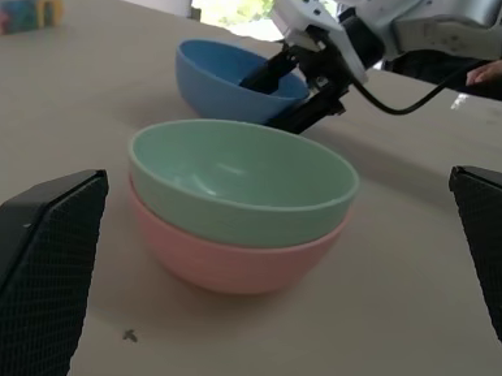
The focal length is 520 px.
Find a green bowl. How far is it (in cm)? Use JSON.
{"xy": [238, 184], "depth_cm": 36.8}
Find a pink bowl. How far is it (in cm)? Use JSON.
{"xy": [217, 268], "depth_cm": 26.4}
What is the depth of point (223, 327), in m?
0.269
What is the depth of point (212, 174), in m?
0.367
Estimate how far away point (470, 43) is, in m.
0.406
